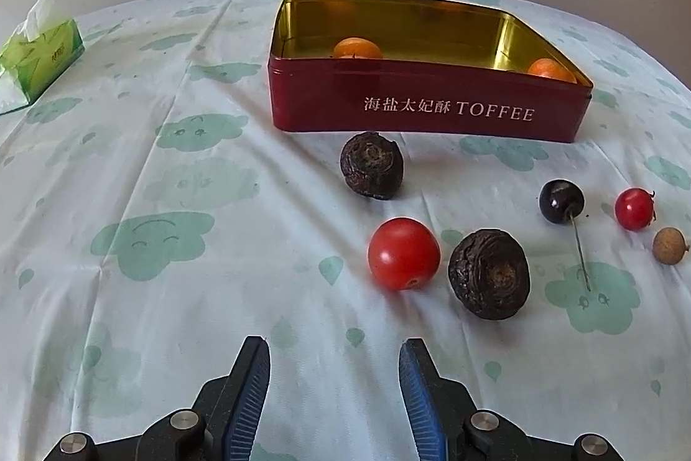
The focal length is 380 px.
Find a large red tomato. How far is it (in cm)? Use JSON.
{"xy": [404, 254], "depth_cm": 15.3}
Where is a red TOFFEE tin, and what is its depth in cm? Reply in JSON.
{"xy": [429, 109], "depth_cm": 23.1}
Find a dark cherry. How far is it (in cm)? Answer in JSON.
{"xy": [561, 201], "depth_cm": 18.5}
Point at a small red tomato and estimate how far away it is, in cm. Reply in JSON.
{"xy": [634, 208], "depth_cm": 18.4}
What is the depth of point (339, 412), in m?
0.133
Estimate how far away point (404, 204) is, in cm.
20.1
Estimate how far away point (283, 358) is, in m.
0.147
